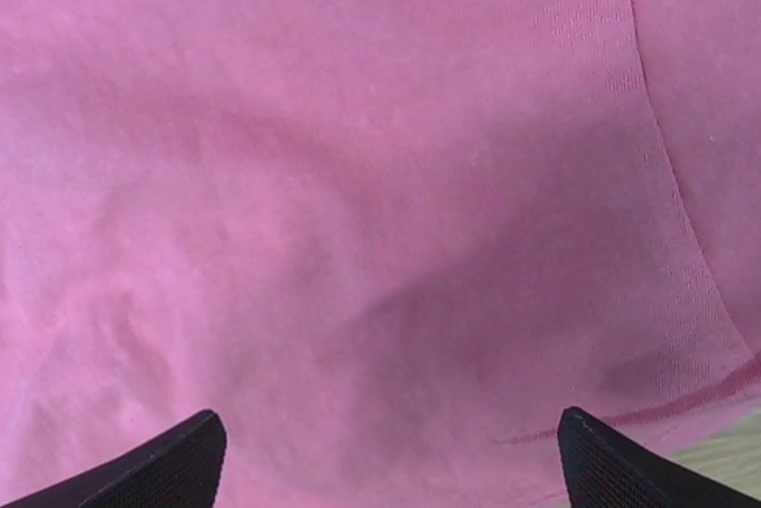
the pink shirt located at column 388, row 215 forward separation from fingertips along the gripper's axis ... 65 mm
